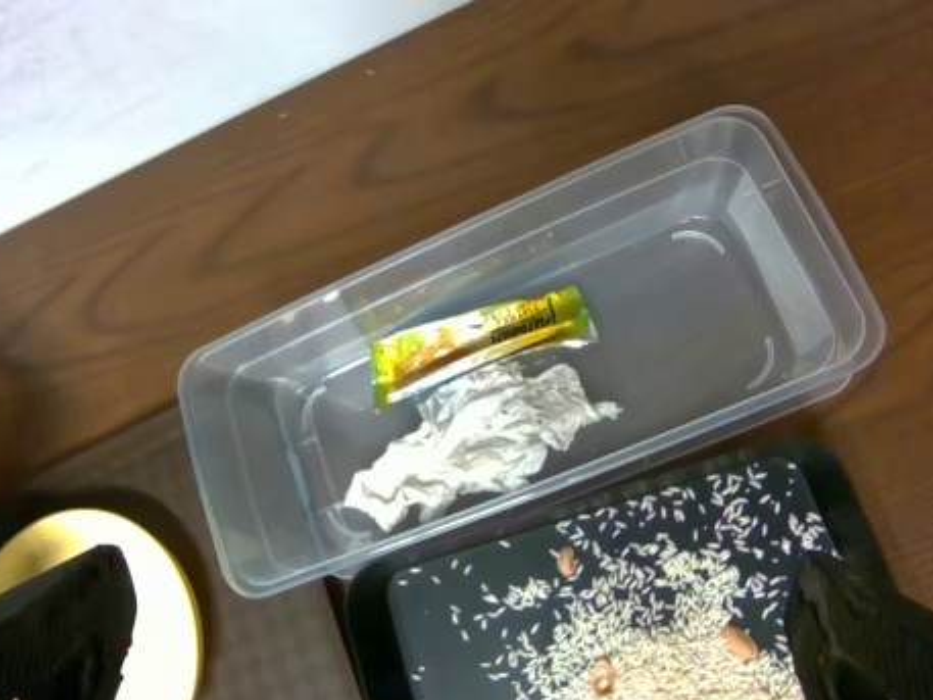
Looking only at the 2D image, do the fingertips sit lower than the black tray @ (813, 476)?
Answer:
yes
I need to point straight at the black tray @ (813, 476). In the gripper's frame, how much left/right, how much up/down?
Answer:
7.6 inches right; 5.1 inches down
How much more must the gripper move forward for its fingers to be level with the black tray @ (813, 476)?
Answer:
8.9 inches
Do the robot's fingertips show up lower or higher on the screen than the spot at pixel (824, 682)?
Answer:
higher
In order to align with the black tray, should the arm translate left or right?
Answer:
right
